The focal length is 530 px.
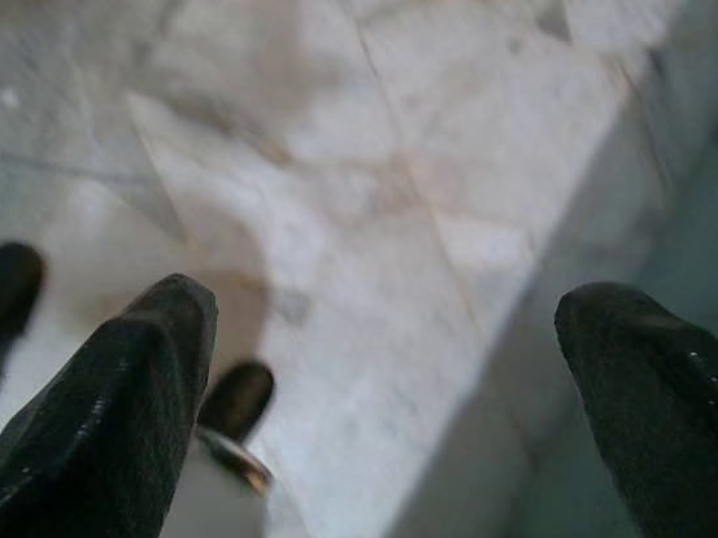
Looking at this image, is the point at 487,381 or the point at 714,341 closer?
the point at 714,341

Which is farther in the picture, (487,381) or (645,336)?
(487,381)

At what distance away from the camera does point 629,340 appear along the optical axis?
0.08 metres

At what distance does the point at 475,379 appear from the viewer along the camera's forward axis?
0.71 metres

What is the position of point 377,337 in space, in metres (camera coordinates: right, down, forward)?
(0.022, 0.088, 0.681)

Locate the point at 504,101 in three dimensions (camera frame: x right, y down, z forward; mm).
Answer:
(199, -230, 732)

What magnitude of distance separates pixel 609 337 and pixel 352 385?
23.91 inches

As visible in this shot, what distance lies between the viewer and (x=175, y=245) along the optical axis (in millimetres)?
628

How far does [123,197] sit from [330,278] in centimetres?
26.4

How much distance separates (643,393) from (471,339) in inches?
25.49

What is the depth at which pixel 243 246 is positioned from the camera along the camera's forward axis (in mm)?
645

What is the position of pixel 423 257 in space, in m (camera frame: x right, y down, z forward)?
(0.084, -0.015, 0.696)

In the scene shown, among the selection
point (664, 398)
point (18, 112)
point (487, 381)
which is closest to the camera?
point (664, 398)

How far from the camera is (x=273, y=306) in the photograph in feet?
2.14

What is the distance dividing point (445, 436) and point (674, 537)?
65.9cm

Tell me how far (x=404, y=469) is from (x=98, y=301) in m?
0.43

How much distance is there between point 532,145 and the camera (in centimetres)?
74.5

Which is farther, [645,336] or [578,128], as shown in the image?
[578,128]

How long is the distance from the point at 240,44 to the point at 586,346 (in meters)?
0.66

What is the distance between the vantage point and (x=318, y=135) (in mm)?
670

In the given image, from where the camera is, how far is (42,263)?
59.5cm

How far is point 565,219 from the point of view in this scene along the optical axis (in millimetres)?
761

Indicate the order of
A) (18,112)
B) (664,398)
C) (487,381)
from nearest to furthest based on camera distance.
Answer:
(664,398), (18,112), (487,381)
